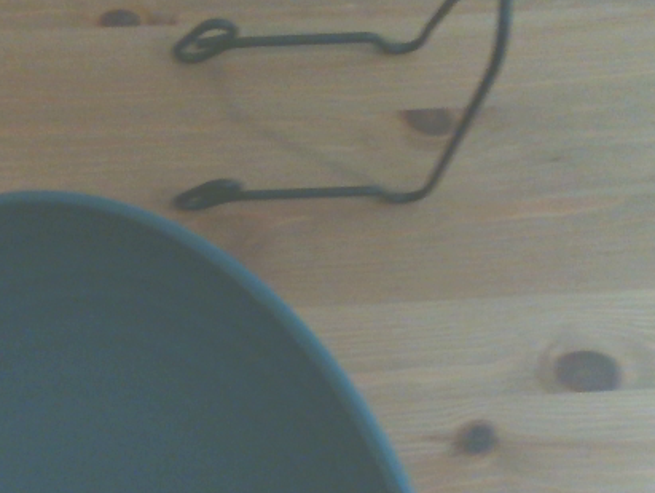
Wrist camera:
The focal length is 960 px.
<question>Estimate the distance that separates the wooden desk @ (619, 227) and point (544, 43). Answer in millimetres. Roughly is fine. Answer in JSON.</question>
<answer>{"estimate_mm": 96}</answer>
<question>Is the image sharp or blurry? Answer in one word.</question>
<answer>Blurry</answer>
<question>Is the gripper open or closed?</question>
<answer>No gripper fingers are visible, so it's not possible to tell.</answer>
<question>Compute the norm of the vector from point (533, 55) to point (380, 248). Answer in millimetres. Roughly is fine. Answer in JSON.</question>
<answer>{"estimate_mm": 122}</answer>
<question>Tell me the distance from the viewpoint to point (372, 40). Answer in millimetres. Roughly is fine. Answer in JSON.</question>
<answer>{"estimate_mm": 474}</answer>
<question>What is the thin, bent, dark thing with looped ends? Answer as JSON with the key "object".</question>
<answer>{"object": "wire stand or holder"}</answer>
